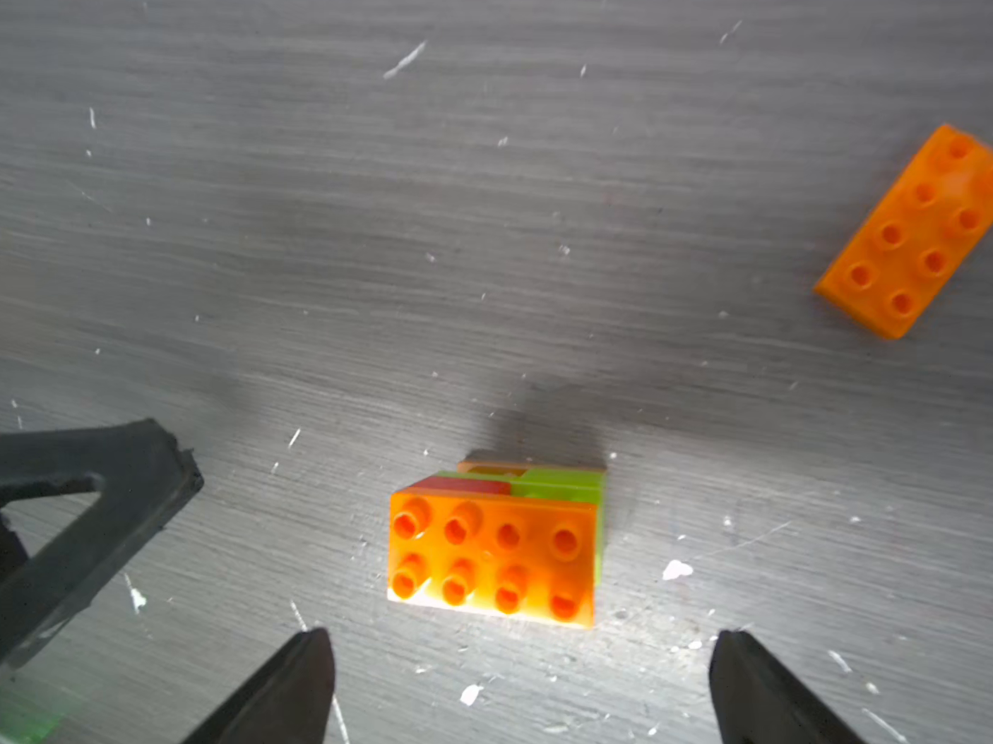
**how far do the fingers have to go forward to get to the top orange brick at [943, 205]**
10.5 cm.

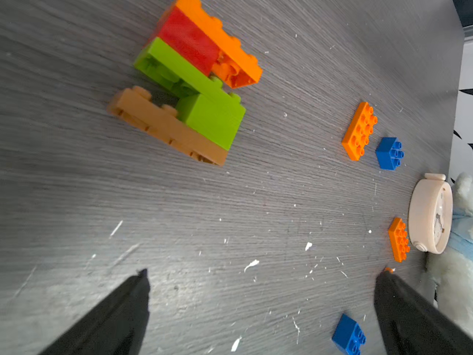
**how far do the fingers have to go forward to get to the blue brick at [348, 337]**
10.3 cm.

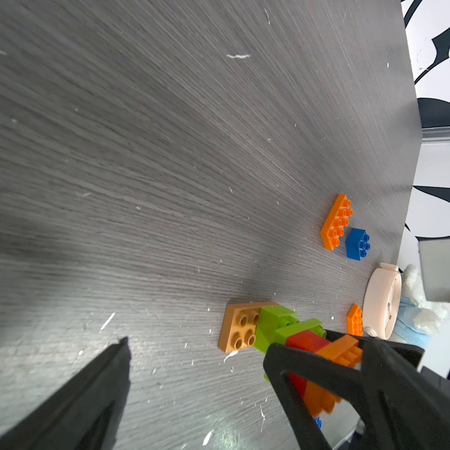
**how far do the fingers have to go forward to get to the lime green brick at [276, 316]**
8.6 cm.

